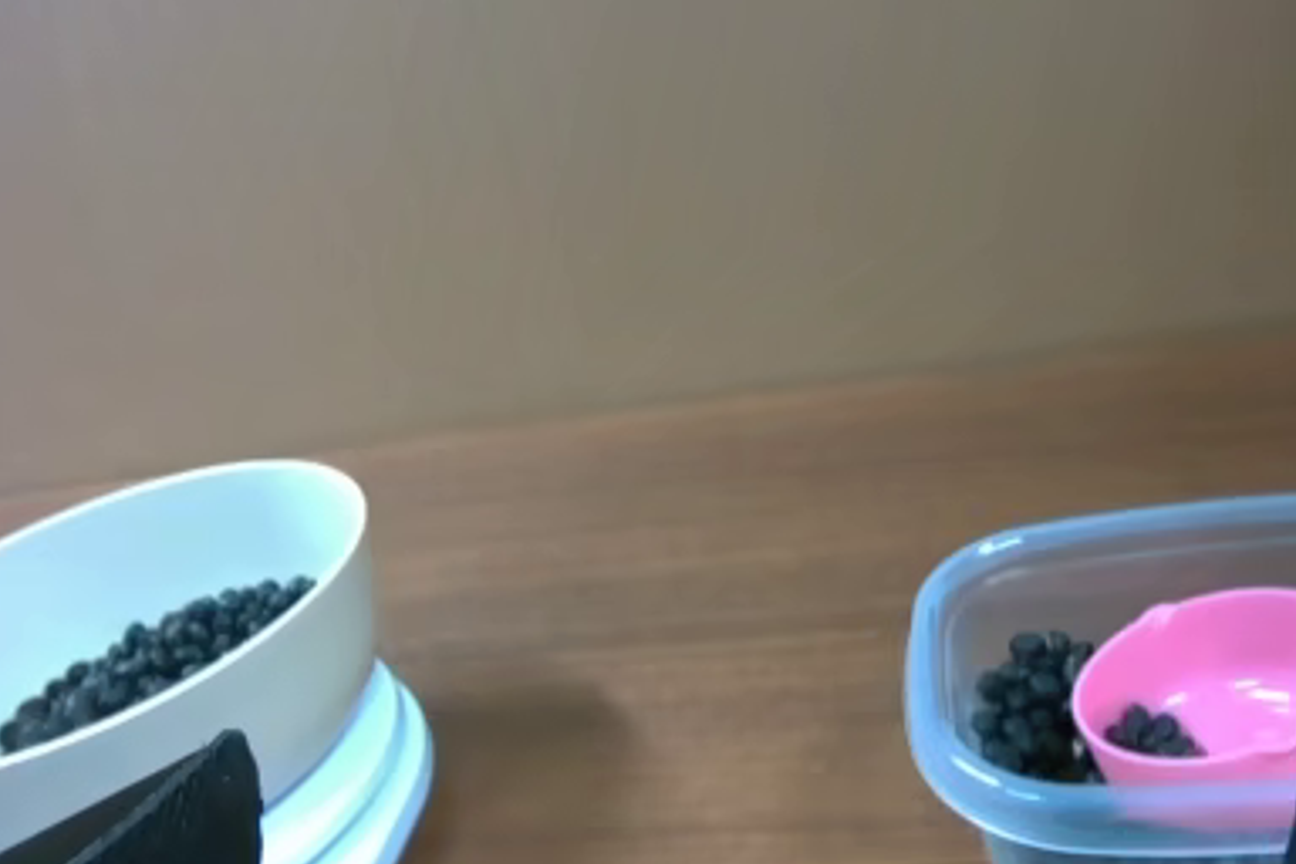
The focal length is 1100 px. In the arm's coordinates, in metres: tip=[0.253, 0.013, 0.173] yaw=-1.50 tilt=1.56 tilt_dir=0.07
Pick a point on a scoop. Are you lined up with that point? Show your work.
Scoop: pixel (1243, 659)
Going straight down, the gripper lands: below the picture
Error right in the picture ≈ 0.098 m
Error up in the picture ≈ 0.161 m
Picture right, in the arm's axes = (cos(yaw), sin(yaw)) = (cos(-1.50), sin(-1.50)) = (0.071, -0.997)
Picture up, in the arm's axes = (-sin(yaw), cos(yaw)) = (0.997, 0.071)
Move = error right × picture right + error up × picture up = 0.098 × (0.071, -0.997) + 0.161 × (0.997, 0.071) = (0.167, -0.086) m
Target = tip + move = (0.253, 0.013) + (0.167, -0.086) = (0.420, -0.073) m
Length of the move = √(0.167² + (-0.086)²) = 0.188 m
Lined up (within 0.02 m)? 0.188 ≥ 0.02, so no
